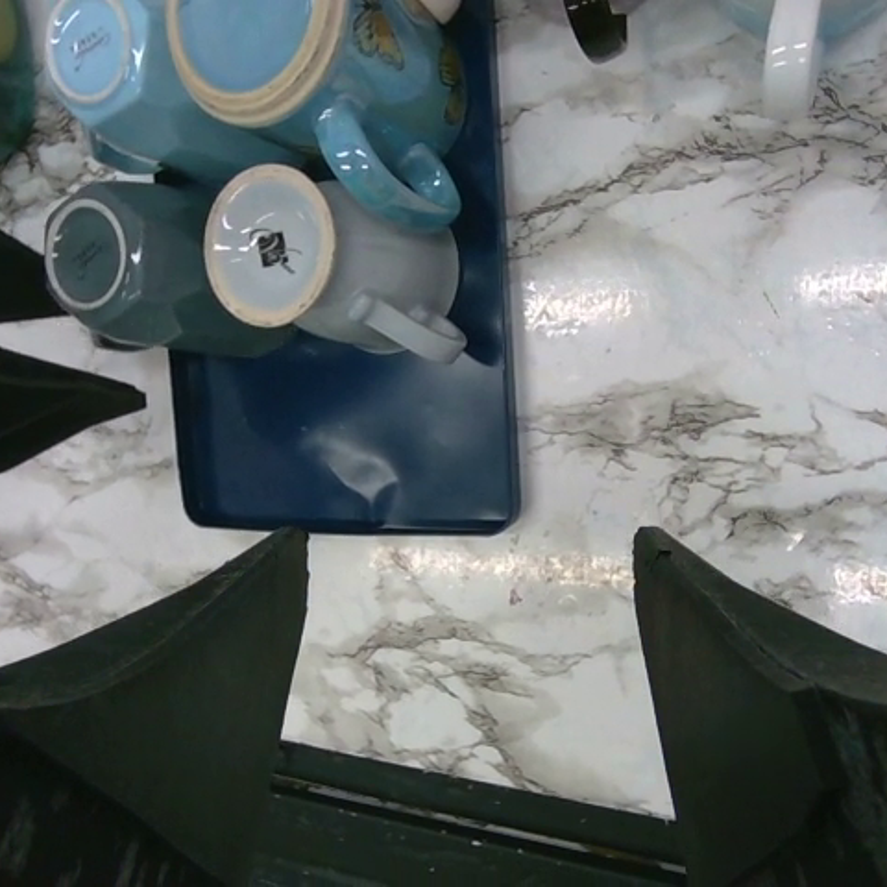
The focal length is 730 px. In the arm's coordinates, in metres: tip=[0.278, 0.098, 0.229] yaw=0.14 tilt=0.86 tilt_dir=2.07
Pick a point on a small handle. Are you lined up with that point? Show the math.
Small handle: at (425, 207)
Going straight down, the gripper lands at: (653, 453)
Offset right in the image ≈ -0.088 m
Offset up in the image ≈ 0.110 m
Image right, in the arm's axes = (cos(yaw), sin(yaw)) = (cos(0.14), sin(0.14)) = (0.990, 0.140)
Image up, in the arm's axes = (-sin(yaw), cos(yaw)) = (-0.140, 0.990)
Move = offset right × image right + offset up × image up = -0.088 × (0.990, 0.140) + 0.110 × (-0.140, 0.990) = (-0.103, 0.097) m
Target = tip + move = (0.278, 0.098) + (-0.103, 0.097) = (0.175, 0.195) m
Length of the move = √((-0.103)² + 0.097²) = 0.141 m
Lined up (within 0.02 m)? 0.141 ≥ 0.02, so no
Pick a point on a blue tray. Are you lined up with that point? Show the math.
Blue tray: at (318, 435)
Going straight down, the gripper lands at: (653, 453)
Offset right in the image ≈ -0.188 m
Offset up in the image ≈ 0.006 m
Image right, in the arm's axes = (cos(yaw), sin(yaw)) = (cos(0.14), sin(0.14)) = (0.990, 0.140)
Image up, in the arm's axes = (-sin(yaw), cos(yaw)) = (-0.140, 0.990)
Move = offset right × image right + offset up × image up = -0.188 × (0.990, 0.140) + 0.006 × (-0.140, 0.990) = (-0.187, -0.020) m
Target = tip + move = (0.278, 0.098) + (-0.187, -0.020) = (0.091, 0.078) m
Length of the move = √((-0.187)² + (-0.020)²) = 0.188 m
Lined up (within 0.02 m)? 0.188 ≥ 0.02, so no
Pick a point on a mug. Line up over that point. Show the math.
Mug: at (298, 254)
Going straight down, the gripper lands at: (653, 453)
Offset right in the image ≈ -0.132 m
Offset up in the image ≈ 0.088 m
Image right, in the arm's axes = (cos(yaw), sin(yaw)) = (cos(0.14), sin(0.14)) = (0.990, 0.140)
Image up, in the arm's axes = (-sin(yaw), cos(yaw)) = (-0.140, 0.990)
Move = offset right × image right + offset up × image up = -0.132 × (0.990, 0.140) + 0.088 × (-0.140, 0.990) = (-0.143, 0.069) m
Target = tip + move = (0.278, 0.098) + (-0.143, 0.069) = (0.135, 0.167) m
Length of the move = √((-0.143)² + 0.069²) = 0.159 m
Already lined up (within 0.02 m)? 0.159 ≥ 0.02, so no
